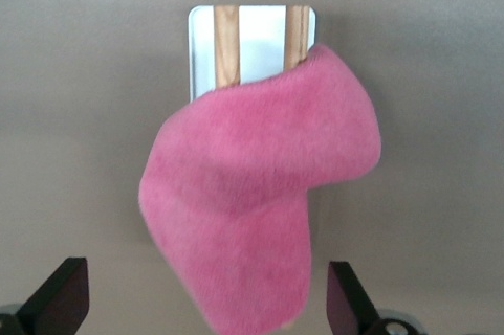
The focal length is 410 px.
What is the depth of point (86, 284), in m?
0.148
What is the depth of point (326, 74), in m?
0.259
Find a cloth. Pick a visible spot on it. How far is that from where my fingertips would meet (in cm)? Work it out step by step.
Where the fingertips would meet: pixel (209, 283), depth ≈ 16.4 cm
Cloth: pixel (263, 188), depth ≈ 24.8 cm
Ahead = object depth - fingertip depth = 24.8 - 16.4 = 8.4 cm
Right of the fingertips ≈ 2.8 cm
Down from the fingertips ≈ -2.6 cm
Total distance = √(ahead² + right² + down²) = √(8.4² + 2.8² + (-2.6)²) = 9.2 cm
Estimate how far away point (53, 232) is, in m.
0.407
